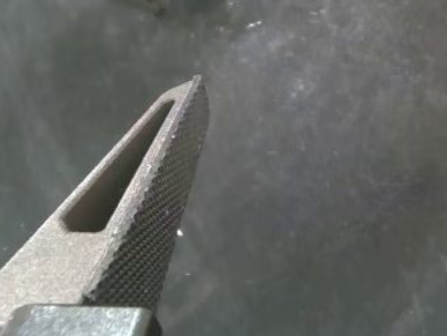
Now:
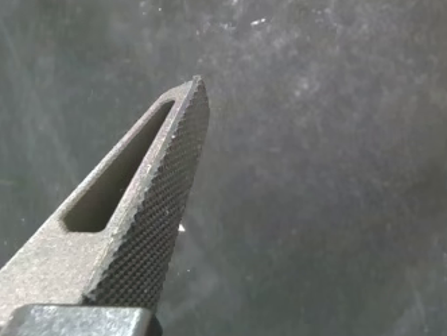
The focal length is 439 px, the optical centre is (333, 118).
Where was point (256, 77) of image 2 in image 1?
[252, 80]
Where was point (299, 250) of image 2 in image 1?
[297, 253]
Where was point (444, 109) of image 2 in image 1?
[441, 110]
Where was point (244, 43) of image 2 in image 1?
[240, 46]
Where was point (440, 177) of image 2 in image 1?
[437, 178]
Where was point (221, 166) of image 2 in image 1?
[218, 170]
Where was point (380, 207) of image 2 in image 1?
[377, 208]
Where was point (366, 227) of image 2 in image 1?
[363, 229]
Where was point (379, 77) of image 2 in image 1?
[374, 78]
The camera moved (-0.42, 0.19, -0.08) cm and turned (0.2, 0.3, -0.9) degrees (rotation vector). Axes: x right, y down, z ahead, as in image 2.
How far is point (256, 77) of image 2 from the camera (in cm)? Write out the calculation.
In image 1: (252, 80)
Lens distortion: small
Without the rotation = (252, 80) rotated by (-0.2, -0.3, 0.9) degrees = (250, 80)
Disparity in x = 250 - 256 = -6 px, too small to triangulate
Depth ≈ 30.7 cm
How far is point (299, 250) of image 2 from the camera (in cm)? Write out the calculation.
In image 1: (297, 253)
Lens distortion: small
Without the rotation = (297, 253) rotated by (-0.2, -0.3, 0.9) degrees = (293, 254)
Disparity in x = 293 - 299 = -6 px, too small to triangulate
Depth ≈ 25.6 cm
